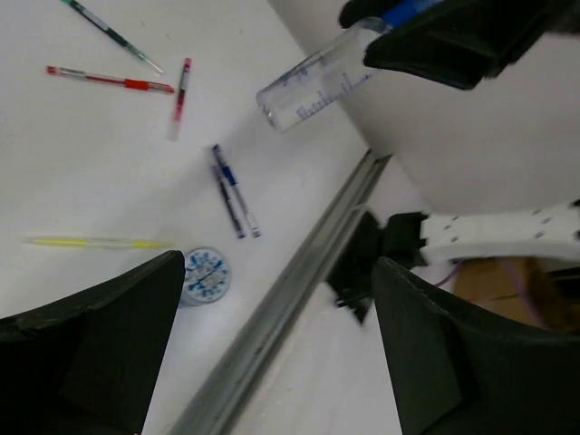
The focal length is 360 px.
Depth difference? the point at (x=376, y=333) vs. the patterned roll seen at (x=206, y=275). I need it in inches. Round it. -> 10 in.
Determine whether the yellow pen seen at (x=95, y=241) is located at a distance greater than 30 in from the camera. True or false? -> False.
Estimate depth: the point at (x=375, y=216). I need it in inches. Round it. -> 28 in.
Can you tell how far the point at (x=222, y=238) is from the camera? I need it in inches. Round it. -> 19 in.
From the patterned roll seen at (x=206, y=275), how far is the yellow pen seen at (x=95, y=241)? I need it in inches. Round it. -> 5 in.
